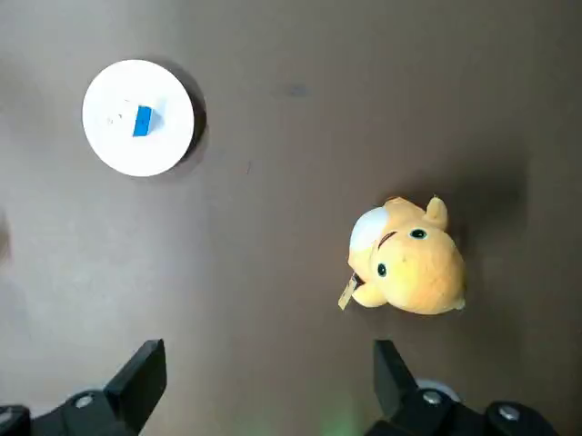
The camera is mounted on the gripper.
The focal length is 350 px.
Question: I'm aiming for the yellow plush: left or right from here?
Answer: Looks like right.

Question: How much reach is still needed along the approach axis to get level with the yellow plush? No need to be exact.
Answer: Around 24 cm forward.

